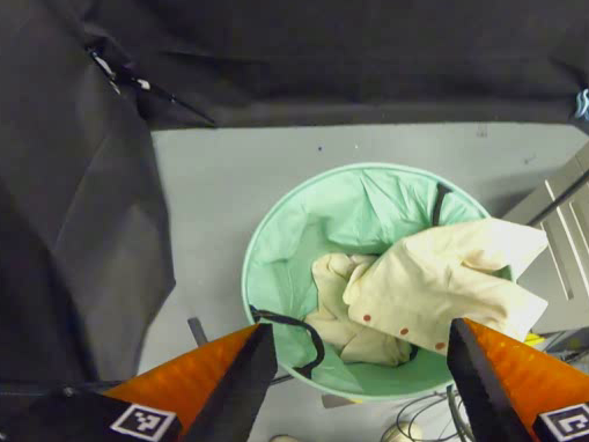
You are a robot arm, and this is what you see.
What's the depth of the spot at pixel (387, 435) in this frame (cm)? ~67.5 centimeters
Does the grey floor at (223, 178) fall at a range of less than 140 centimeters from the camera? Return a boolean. true
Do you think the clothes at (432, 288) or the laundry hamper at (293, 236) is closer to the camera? the clothes
